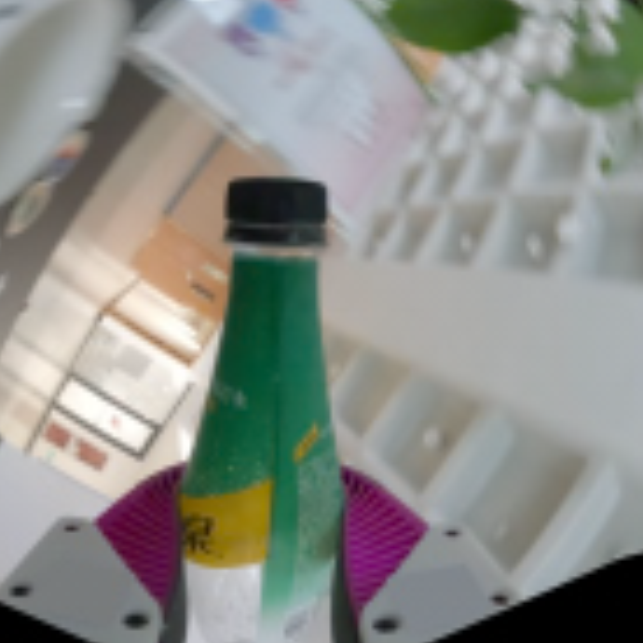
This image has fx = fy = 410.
more distant: the spot at (109,114) or the spot at (426,500)	The spot at (426,500)
depth to the spot at (370,319)	4.93 m
distance from the spot at (81,384) to the spot at (109,114)	6.51 m
front-most of the spot at (398,426), the spot at (81,384)	The spot at (398,426)
depth separation the spot at (72,81) to the spot at (142,314)	6.12 m
